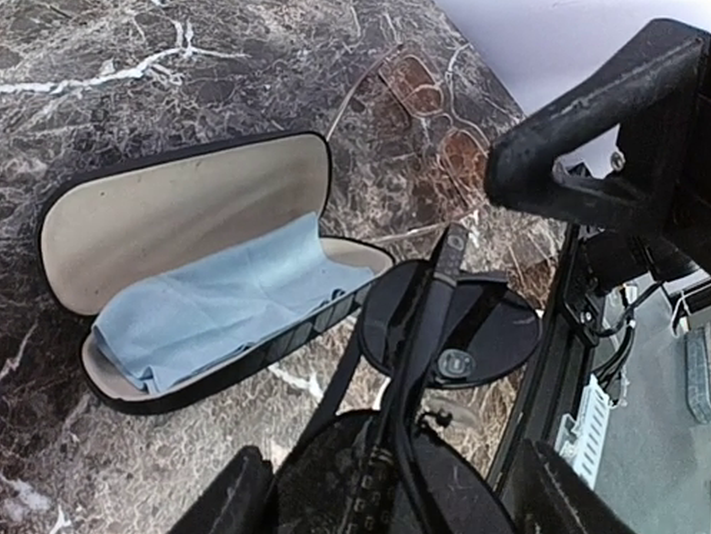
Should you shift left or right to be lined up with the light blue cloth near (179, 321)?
Left
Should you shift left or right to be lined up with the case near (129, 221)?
Left
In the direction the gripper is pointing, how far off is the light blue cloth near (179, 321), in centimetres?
8.3 cm
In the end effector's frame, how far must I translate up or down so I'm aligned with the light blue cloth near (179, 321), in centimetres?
2.7 cm down
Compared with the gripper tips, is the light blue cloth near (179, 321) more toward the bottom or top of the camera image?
Top
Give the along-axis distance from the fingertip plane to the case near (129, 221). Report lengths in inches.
4.0 in
